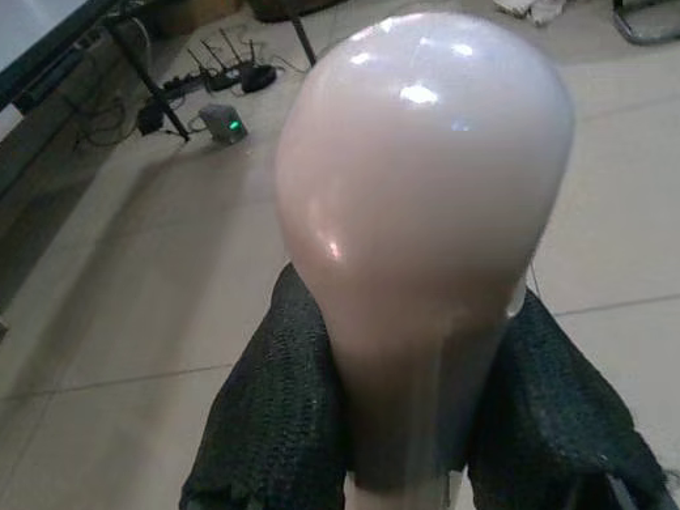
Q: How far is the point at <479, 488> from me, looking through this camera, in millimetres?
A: 74 millimetres
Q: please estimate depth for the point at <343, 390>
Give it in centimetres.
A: 6.5 centimetres
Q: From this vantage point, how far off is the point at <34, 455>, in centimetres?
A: 101.2 centimetres
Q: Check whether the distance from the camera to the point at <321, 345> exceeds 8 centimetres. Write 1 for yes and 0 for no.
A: 0
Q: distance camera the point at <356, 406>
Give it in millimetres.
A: 67 millimetres
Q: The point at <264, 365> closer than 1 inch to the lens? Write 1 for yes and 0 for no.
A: 0
